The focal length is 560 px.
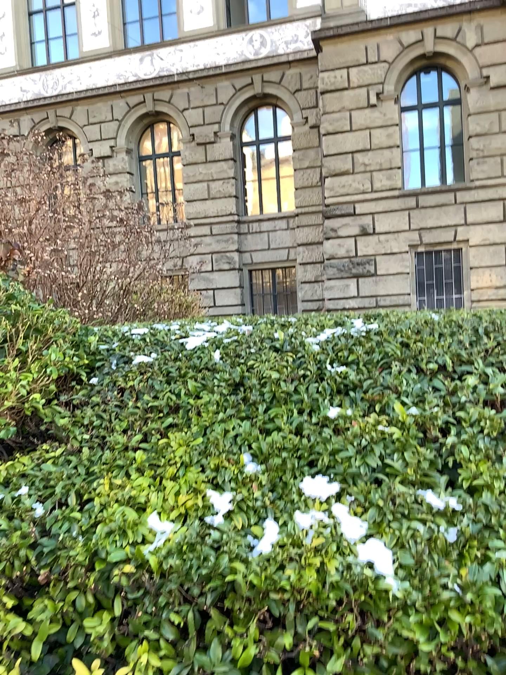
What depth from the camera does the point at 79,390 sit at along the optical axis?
2.89 metres

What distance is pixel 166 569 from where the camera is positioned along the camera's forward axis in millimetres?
2004

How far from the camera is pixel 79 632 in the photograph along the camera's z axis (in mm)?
2113

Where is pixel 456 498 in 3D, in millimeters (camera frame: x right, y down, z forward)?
(731, 602, 2002)

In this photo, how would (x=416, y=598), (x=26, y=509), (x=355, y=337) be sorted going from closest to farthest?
(x=416, y=598)
(x=26, y=509)
(x=355, y=337)

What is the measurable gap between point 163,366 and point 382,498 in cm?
142

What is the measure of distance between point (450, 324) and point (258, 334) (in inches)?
44.1

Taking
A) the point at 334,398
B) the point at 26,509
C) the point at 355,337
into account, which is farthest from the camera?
the point at 355,337

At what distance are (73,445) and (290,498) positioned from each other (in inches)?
42.0

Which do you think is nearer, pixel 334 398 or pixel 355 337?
pixel 334 398

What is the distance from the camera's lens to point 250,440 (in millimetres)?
2432

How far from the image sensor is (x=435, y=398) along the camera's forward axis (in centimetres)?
251

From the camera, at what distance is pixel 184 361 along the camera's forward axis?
3023mm

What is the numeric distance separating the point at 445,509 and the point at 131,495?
121 centimetres

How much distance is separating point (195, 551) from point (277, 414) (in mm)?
737

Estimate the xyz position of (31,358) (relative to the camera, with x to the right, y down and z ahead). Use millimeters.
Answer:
(-1179, 153, 2992)

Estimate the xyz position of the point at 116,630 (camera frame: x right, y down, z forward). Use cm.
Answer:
(-50, 109, 204)

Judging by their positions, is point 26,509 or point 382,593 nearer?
point 382,593

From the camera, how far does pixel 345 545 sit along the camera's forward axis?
1938 millimetres

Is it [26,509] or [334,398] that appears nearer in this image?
[26,509]

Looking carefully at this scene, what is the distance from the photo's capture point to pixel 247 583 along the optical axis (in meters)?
1.90

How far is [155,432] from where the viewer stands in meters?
2.58

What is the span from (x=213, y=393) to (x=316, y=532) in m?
0.94
